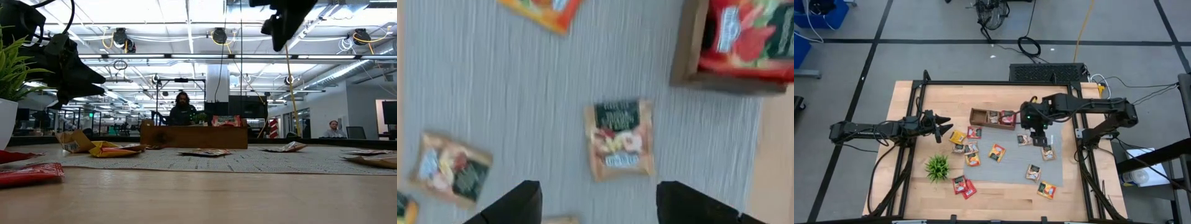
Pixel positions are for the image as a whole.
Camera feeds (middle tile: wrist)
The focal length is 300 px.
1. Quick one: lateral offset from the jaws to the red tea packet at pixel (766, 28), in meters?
right by 0.139 m
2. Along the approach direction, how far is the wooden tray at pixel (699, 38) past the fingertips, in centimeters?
15.8 cm
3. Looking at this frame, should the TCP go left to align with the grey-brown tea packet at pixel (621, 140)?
no
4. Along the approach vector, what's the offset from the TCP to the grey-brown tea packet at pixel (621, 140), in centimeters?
18.7 cm
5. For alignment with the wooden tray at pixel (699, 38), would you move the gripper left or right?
right
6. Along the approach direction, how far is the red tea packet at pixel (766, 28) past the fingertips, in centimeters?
14.5 cm
